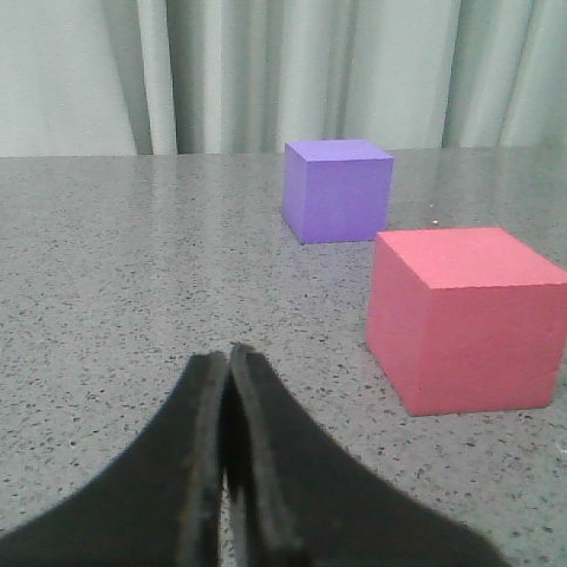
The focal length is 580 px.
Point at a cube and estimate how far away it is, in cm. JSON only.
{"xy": [473, 312], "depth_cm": 22.2}
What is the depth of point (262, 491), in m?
0.072
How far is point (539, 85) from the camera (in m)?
0.662
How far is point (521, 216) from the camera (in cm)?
46.1
